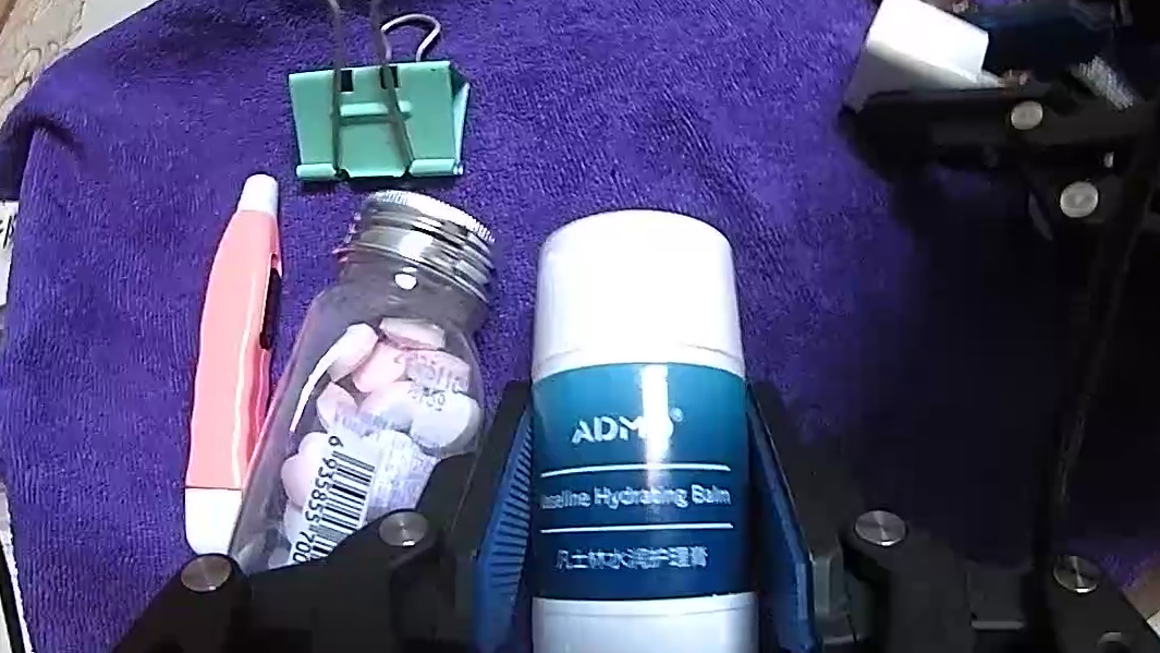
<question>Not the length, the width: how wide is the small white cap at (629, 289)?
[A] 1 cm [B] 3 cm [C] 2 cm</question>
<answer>[B] 3 cm</answer>
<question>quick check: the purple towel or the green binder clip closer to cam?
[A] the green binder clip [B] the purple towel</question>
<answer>[A] the green binder clip</answer>
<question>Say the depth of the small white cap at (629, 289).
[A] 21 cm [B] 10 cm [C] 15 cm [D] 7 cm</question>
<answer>[B] 10 cm</answer>
